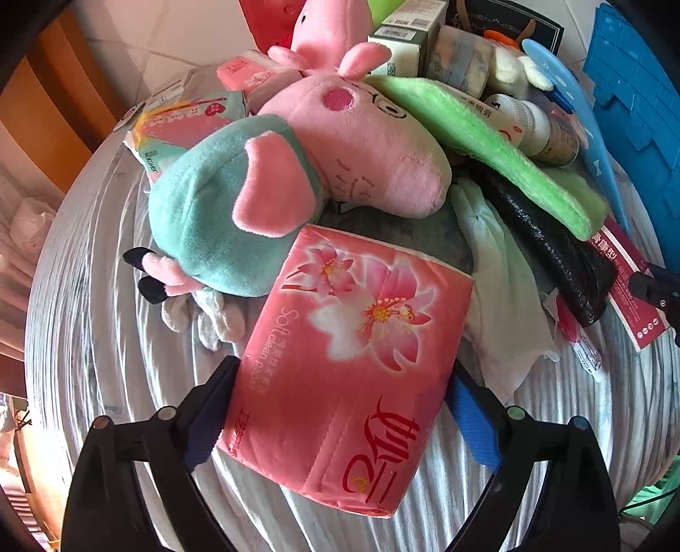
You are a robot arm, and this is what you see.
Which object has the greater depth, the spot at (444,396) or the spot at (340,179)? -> The spot at (340,179).
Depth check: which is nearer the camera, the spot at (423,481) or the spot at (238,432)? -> The spot at (238,432).
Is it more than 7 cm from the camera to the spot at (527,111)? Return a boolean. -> True
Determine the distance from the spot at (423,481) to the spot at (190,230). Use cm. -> 18.4 cm.
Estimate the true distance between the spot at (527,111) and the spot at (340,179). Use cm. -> 14.8 cm.
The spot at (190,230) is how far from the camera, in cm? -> 11.2 cm.
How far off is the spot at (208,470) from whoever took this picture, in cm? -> 13.1 cm.
